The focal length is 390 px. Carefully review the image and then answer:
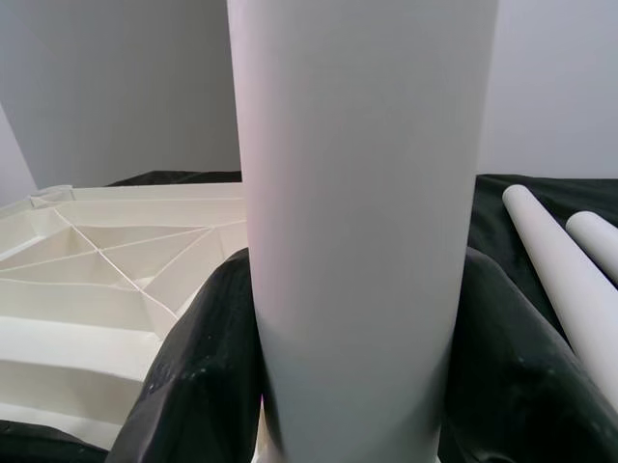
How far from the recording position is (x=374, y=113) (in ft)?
0.17

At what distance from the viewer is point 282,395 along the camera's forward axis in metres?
0.07

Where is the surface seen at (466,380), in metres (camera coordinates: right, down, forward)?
(0.025, 0.024, 0.062)

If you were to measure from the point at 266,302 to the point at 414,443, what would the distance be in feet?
0.12

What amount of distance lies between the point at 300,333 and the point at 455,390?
28mm

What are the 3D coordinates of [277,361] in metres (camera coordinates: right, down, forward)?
(-0.005, 0.023, 0.066)

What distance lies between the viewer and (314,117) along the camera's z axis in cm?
5.4

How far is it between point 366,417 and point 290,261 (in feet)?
0.10

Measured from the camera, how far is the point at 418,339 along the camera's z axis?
0.06m

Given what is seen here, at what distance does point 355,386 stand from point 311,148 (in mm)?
38

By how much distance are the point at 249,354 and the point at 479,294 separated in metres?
0.04

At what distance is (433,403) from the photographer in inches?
2.65

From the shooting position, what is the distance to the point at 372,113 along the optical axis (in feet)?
0.17

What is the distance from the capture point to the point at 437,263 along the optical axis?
0.193ft

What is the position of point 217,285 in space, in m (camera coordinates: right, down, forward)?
(-0.016, 0.010, 0.068)

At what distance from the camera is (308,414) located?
0.07 m

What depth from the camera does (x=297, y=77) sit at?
54 millimetres
